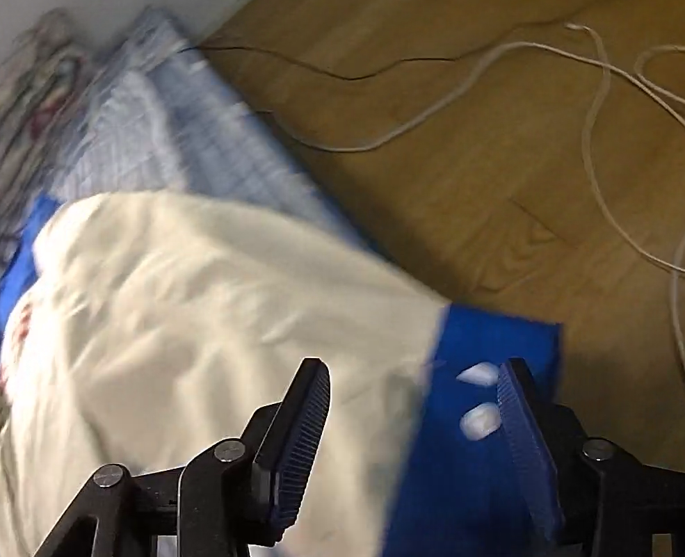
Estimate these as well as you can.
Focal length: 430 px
the surface at 672,241 or the surface at 144,405 farther away: the surface at 672,241
the surface at 626,384 or the surface at 200,310 farther away: the surface at 626,384
the surface at 81,313 or the surface at 563,248 farther away: the surface at 563,248
the surface at 571,245 depth value: 48.4 cm
estimated 3D distance, the surface at 81,313 to the surface at 626,384: 54.5 cm
